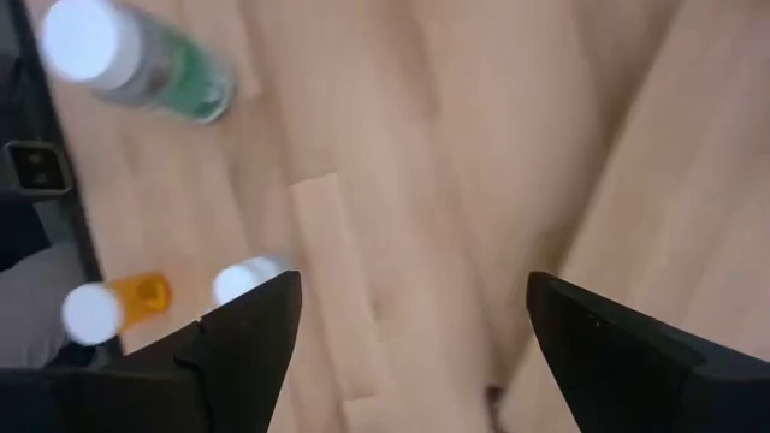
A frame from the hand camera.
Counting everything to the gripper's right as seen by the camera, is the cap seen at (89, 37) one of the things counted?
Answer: no
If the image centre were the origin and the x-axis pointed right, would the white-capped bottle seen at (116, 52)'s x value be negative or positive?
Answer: negative
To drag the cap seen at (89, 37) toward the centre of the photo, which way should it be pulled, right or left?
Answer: right
